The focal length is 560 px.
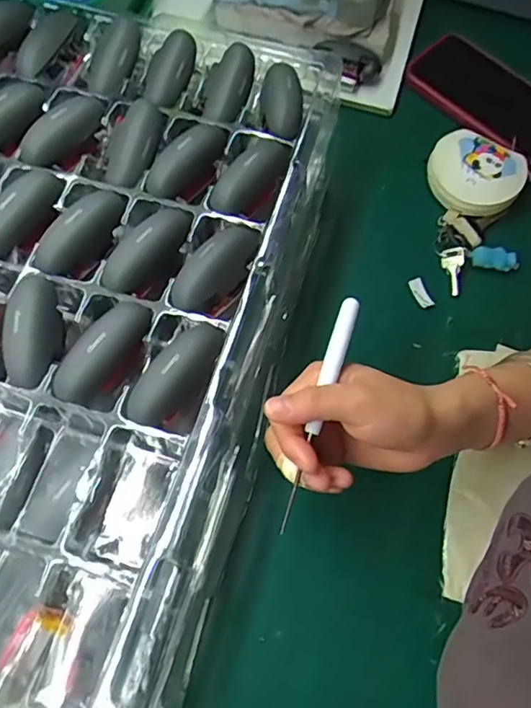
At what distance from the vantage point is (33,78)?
393 millimetres

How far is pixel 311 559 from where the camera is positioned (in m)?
0.401

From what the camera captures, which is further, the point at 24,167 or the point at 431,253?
the point at 431,253

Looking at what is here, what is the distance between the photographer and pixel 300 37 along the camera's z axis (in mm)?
525

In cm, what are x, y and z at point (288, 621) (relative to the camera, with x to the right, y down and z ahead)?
(1.7, 19.2, 39.6)

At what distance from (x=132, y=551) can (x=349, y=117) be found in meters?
0.421

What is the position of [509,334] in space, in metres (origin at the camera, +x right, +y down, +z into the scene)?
(0.196, -0.015, 0.445)

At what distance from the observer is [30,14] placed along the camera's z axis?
41.5cm

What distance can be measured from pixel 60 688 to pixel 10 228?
0.842 feet

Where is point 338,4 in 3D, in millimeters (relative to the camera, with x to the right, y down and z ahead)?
(64, -308, 495)

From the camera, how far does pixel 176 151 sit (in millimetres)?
355

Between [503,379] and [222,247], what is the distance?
0.199 metres

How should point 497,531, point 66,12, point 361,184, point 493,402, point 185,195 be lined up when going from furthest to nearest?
1. point 361,184
2. point 66,12
3. point 185,195
4. point 493,402
5. point 497,531

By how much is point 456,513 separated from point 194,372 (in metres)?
0.217

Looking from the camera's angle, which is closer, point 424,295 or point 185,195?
point 185,195

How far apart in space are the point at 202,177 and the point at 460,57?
1.132 ft

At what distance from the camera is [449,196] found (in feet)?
1.554

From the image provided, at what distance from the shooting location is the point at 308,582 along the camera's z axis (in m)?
0.400

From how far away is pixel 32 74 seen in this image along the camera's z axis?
39.3cm

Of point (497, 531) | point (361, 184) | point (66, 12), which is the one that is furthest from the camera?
point (361, 184)

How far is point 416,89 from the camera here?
1.734 ft

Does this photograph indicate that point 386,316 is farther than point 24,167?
Yes

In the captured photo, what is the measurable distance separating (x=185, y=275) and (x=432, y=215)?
10.26 inches
